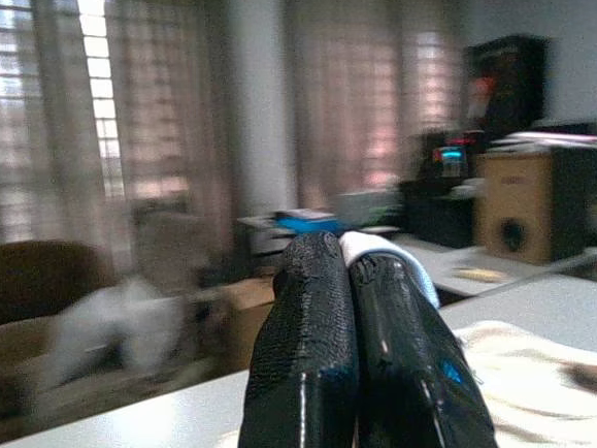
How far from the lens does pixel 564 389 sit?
22.91 inches

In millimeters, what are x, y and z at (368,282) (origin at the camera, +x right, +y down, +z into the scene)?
(13, 11, 77)

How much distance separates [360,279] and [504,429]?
1.882 ft

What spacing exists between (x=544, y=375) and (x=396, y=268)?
68.3 cm

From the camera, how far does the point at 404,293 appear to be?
7.2 centimetres

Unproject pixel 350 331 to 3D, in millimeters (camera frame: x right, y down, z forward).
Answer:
(8, 17, 65)

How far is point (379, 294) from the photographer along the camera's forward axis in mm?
73

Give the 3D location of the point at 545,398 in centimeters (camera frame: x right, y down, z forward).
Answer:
(33.7, 23.8, 56.7)

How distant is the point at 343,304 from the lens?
0.070m

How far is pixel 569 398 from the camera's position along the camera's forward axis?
564mm

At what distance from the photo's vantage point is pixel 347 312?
2.70 inches

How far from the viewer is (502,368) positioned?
656 millimetres

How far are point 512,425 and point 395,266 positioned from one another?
578 millimetres

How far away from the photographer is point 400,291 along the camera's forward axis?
7.3 centimetres

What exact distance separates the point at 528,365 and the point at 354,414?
71.9 centimetres

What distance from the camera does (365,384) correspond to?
64 millimetres
